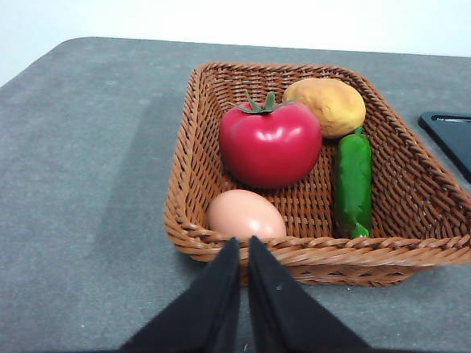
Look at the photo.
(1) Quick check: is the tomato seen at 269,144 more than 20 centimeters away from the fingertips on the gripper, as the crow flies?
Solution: no
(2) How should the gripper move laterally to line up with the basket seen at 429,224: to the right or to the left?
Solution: right
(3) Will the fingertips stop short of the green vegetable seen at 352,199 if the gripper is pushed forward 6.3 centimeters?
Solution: yes
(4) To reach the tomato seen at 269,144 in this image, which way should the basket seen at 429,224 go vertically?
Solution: up
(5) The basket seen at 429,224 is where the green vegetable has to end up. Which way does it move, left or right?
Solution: right
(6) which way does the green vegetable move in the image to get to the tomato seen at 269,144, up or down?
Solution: up
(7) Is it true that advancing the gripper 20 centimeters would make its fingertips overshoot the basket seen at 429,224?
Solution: yes
